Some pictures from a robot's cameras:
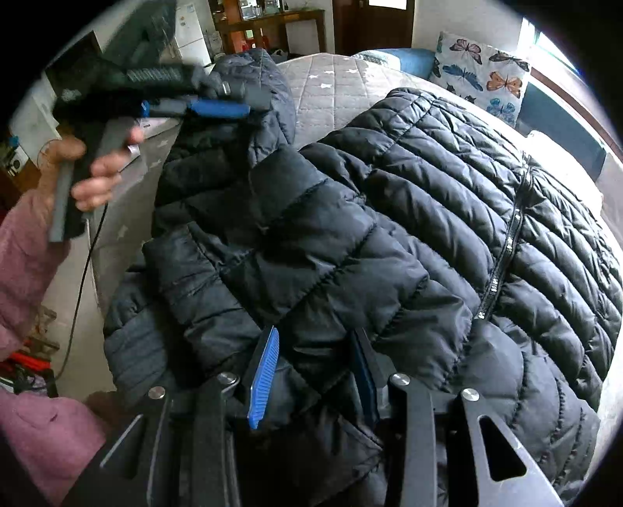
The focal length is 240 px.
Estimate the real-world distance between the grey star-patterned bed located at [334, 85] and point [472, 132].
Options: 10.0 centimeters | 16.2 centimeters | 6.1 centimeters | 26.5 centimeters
26.5 centimeters

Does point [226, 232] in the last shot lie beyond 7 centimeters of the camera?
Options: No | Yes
Yes

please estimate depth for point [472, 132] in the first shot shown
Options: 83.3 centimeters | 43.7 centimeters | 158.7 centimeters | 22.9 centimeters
22.9 centimeters

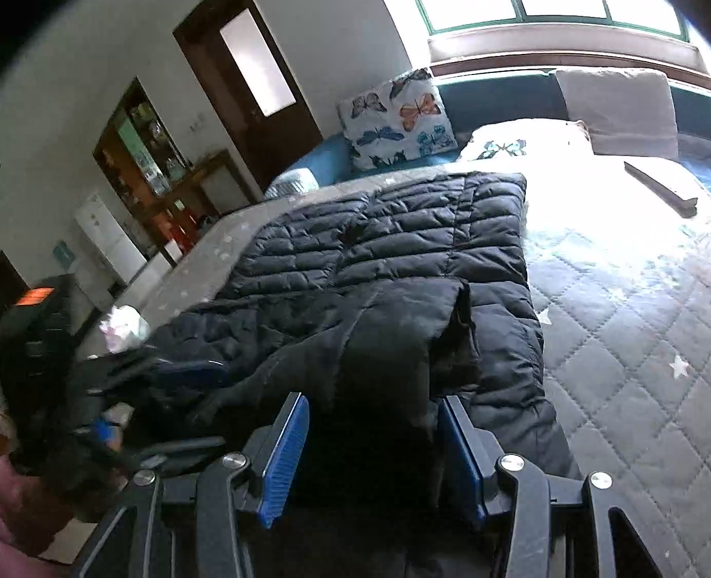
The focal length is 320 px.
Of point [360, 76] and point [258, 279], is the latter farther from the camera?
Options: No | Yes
No

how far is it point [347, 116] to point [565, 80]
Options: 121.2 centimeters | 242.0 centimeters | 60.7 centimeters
121.2 centimeters

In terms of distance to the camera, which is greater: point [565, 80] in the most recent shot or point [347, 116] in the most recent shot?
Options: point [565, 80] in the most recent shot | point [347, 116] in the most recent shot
point [347, 116] in the most recent shot

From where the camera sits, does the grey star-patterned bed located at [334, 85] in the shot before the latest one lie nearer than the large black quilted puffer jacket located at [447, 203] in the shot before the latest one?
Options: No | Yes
No

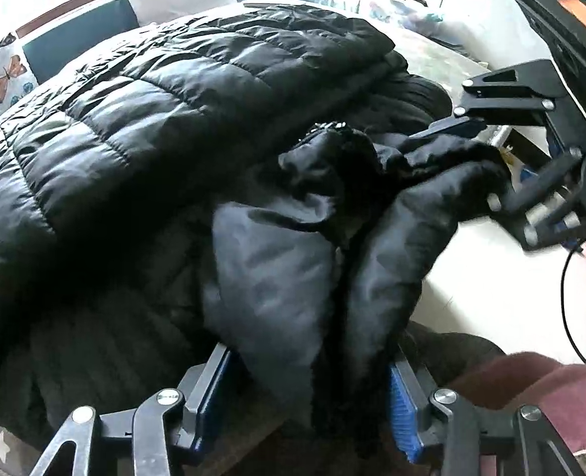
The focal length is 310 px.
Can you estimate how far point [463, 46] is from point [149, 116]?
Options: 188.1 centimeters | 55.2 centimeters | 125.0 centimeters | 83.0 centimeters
188.1 centimeters

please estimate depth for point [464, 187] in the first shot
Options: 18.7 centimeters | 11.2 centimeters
18.7 centimeters

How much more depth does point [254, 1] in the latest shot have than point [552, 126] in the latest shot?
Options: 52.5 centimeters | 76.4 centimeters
52.5 centimeters

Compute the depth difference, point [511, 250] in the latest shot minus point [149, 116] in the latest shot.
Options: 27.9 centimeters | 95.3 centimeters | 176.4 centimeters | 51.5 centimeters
95.3 centimeters

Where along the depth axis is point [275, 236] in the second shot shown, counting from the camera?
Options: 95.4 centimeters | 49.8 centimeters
49.8 centimeters

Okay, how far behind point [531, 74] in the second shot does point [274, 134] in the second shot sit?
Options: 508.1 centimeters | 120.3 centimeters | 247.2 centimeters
120.3 centimeters

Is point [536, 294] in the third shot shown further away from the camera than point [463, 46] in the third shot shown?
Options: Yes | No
No

